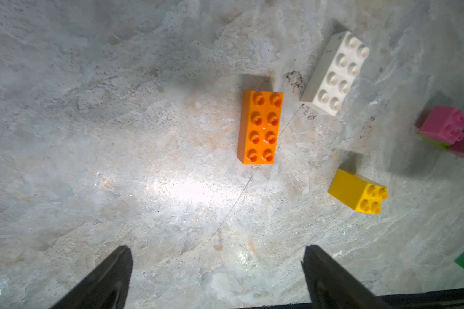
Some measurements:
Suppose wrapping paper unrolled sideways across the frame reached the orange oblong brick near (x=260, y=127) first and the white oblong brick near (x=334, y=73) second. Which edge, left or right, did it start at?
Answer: left
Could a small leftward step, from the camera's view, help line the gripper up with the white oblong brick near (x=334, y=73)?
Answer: no
